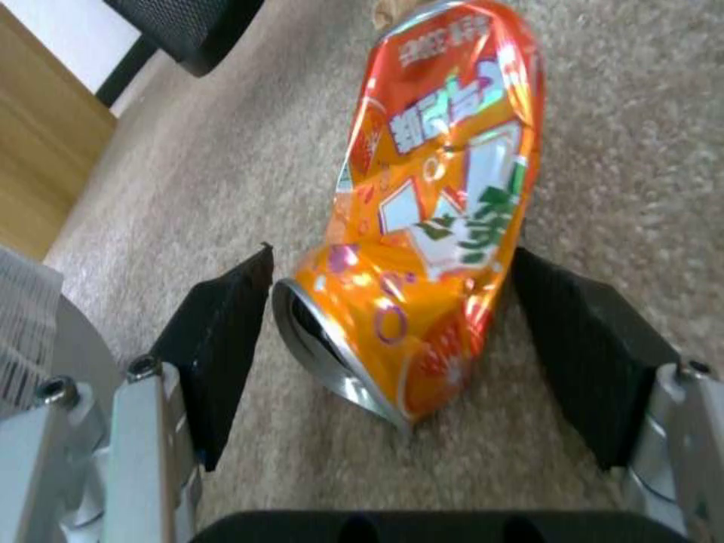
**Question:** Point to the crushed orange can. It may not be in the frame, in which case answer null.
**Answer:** (426, 226)

